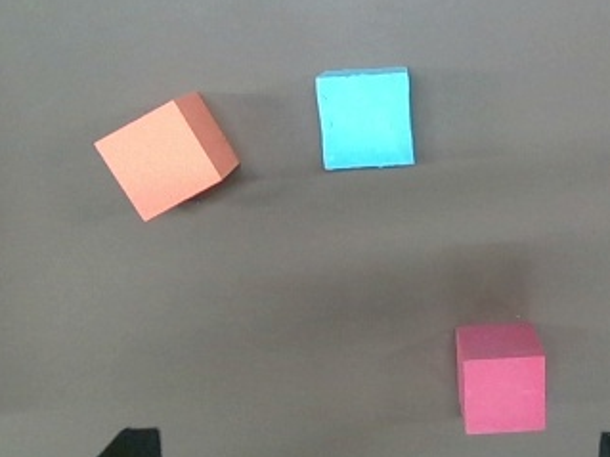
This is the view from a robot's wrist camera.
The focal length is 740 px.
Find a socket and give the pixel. Not in this picture
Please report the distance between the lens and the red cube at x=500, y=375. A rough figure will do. 514 mm
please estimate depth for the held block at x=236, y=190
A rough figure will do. No held block in view
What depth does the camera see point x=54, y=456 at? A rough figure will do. 634 mm
